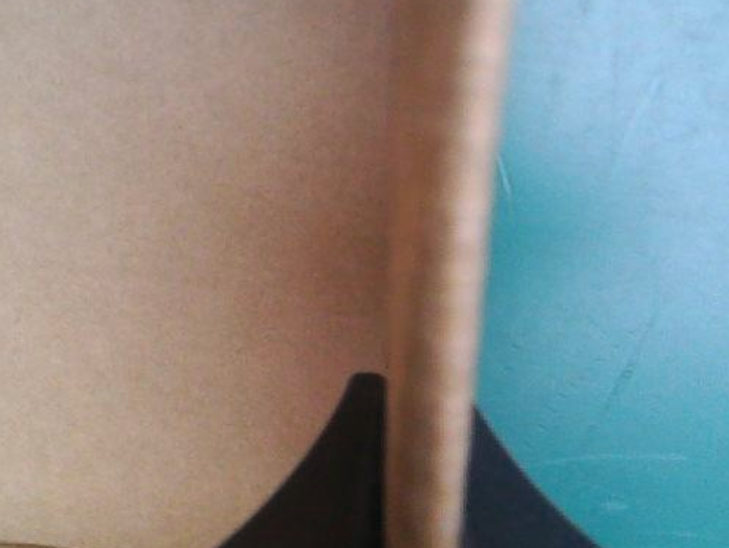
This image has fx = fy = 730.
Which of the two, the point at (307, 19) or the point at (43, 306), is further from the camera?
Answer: the point at (43, 306)
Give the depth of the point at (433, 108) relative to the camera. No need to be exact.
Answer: 15 centimetres
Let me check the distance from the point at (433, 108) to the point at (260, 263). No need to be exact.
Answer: 5 centimetres
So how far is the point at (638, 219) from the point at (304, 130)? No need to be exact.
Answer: 7 centimetres
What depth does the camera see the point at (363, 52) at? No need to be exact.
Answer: 15 centimetres
